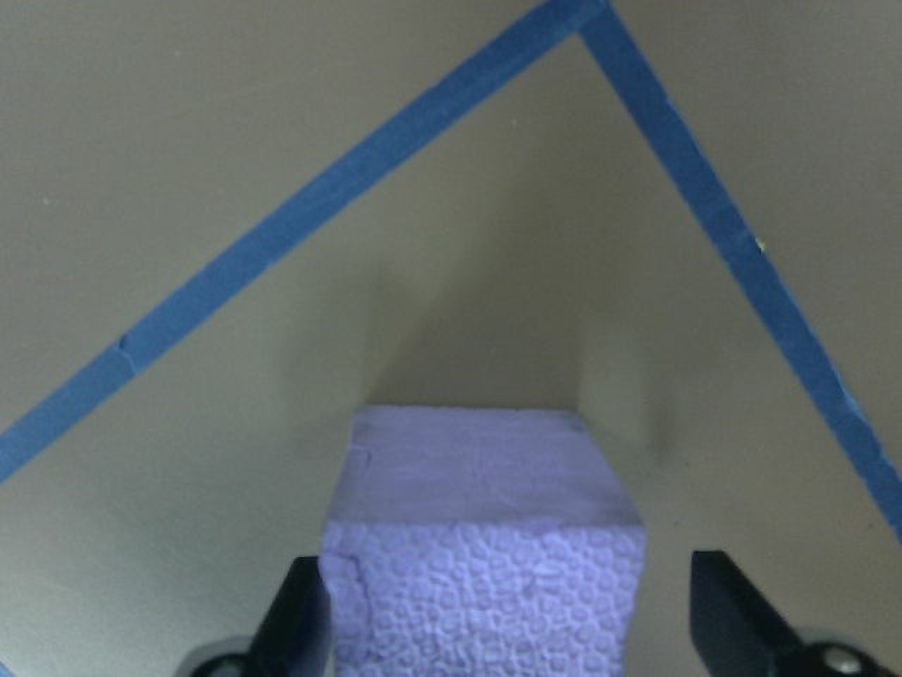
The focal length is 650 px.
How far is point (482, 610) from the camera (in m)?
0.12
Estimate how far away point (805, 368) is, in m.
0.18
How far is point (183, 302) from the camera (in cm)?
16.6
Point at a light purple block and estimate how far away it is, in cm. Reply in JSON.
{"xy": [484, 542], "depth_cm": 11.8}
